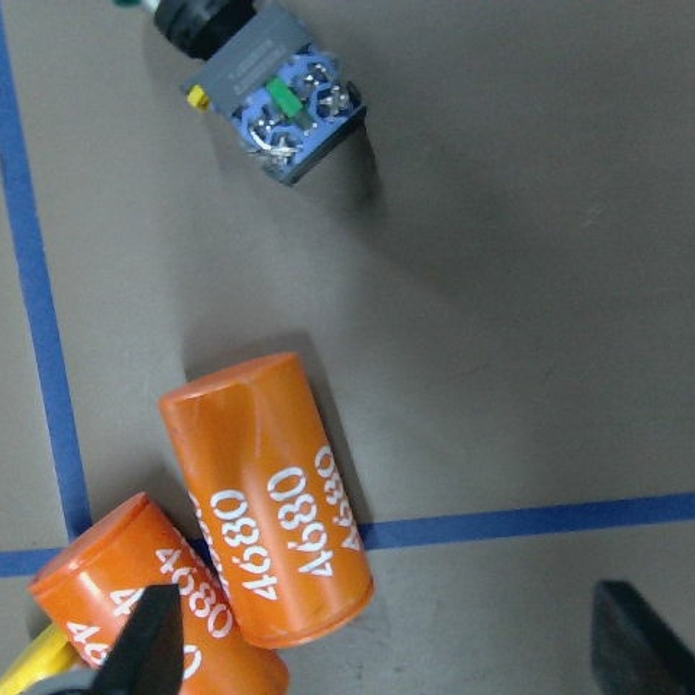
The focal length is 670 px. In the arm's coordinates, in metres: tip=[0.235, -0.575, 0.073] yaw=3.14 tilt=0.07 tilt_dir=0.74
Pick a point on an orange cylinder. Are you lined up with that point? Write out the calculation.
Orange cylinder: at (245, 430)
Going straight down, the gripper lands at: (385, 482)
Gap right in the picture ≈ -0.040 m
Gap up in the picture ≈ 0.031 m
Picture right, in the arm's axes = (cos(yaw), sin(yaw)) = (cos(3.14), sin(3.14)) = (-1.000, 0.002)
Picture up, in the arm's axes = (-sin(yaw), cos(yaw)) = (-0.002, -1.000)
Move = gap right · picture right + gap up · picture up = -0.040 · (-1.000, 0.002) + 0.031 · (-0.002, -1.000) = (0.040, -0.031) m
Goal = tip + move = (0.235, -0.575) + (0.040, -0.031) = (0.275, -0.606) m
Length of the move = √(0.040² + (-0.031)²) = 0.051 m
Lined up (within 0.02 m)? 0.051 ≥ 0.02, so no
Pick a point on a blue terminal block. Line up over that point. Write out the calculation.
Blue terminal block: at (268, 80)
Going straight down, the gripper lands at: (385, 482)
Gap right in the picture ≈ -0.032 m
Gap up in the picture ≈ 0.128 m
Picture right, in the arm's axes = (cos(yaw), sin(yaw)) = (cos(3.14), sin(3.14)) = (-1.000, 0.002)
Picture up, in the arm's axes = (-sin(yaw), cos(yaw)) = (-0.002, -1.000)
Move = gap right · picture right + gap up · picture up = -0.032 · (-1.000, 0.002) + 0.128 · (-0.002, -1.000) = (0.032, -0.128) m
Goal = tip + move = (0.235, -0.575) + (0.032, -0.128) = (0.267, -0.703) m
Length of the move = √(0.032² + (-0.128)²) = 0.132 m
Lined up before moving (within 0.02 m)? 0.132 ≥ 0.02, so no
